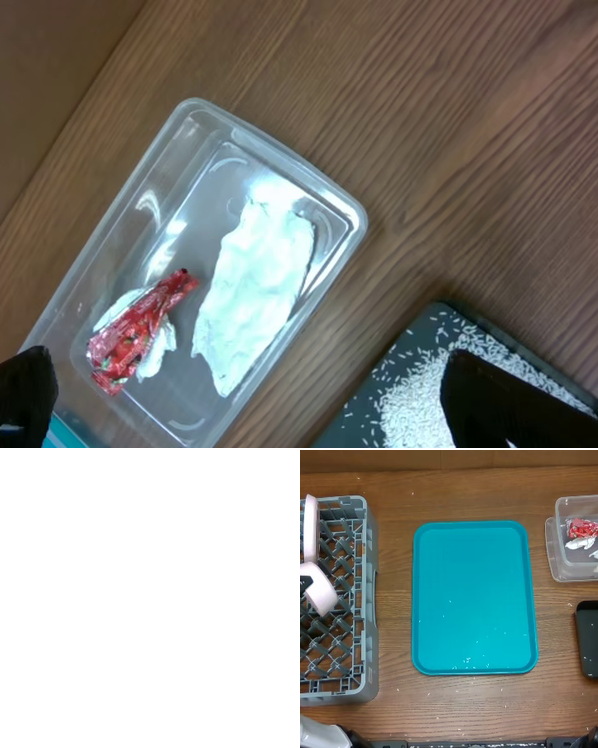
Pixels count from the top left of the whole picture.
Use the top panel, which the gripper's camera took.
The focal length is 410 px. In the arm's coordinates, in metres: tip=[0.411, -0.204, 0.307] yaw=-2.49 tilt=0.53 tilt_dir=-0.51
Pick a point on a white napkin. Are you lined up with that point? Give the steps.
White napkin: at (251, 293)
Where the gripper would land: (320, 274)
Error right in the picture: about -0.068 m
Error up in the picture: about -0.020 m
Picture right, in the arm's axes = (cos(yaw), sin(yaw)) = (cos(-2.49), sin(-2.49)) = (-0.795, -0.606)
Picture up, in the arm's axes = (-sin(yaw), cos(yaw)) = (0.606, -0.795)
Move = error right * picture right + error up * picture up = -0.068 * (-0.795, -0.606) + (-0.020) * (0.606, -0.795) = (0.042, 0.057) m
New position = tip + move = (0.411, -0.204) + (0.042, 0.057) = (0.453, -0.147) m
Distance to move = sqrt(0.042^2 + 0.057^2) = 0.071 m
Lined up (within 0.02 m)? 0.071 >= 0.02, so no
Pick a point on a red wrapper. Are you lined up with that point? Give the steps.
Red wrapper: at (140, 329)
Where the gripper would land: (320, 274)
Error right in the picture: about -0.174 m
Error up in the picture: about -0.056 m
Picture right, in the arm's axes = (cos(yaw), sin(yaw)) = (cos(-2.49), sin(-2.49)) = (-0.795, -0.606)
Picture up, in the arm's axes = (-sin(yaw), cos(yaw)) = (0.606, -0.795)
Move = error right * picture right + error up * picture up = -0.174 * (-0.795, -0.606) + (-0.056) * (0.606, -0.795) = (0.104, 0.150) m
New position = tip + move = (0.411, -0.204) + (0.104, 0.150) = (0.515, -0.054) m
Distance to move = sqrt(0.104^2 + 0.150^2) = 0.183 m
Lined up (within 0.02 m)? 0.183 >= 0.02, so no
